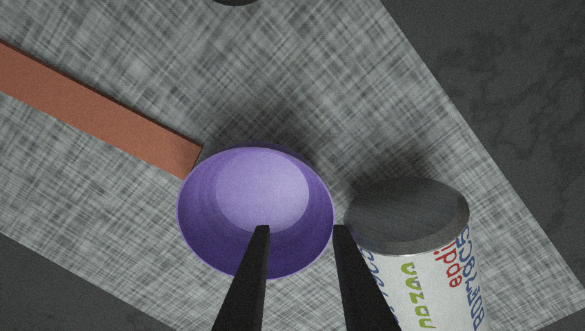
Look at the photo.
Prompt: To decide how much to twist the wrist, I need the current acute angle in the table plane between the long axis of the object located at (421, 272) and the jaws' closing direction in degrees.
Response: approx. 67°

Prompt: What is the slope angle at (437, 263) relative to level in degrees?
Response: approx. 1°

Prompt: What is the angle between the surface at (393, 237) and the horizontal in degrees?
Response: approx. 90°

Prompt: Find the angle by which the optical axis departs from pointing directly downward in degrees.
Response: approx. 22°

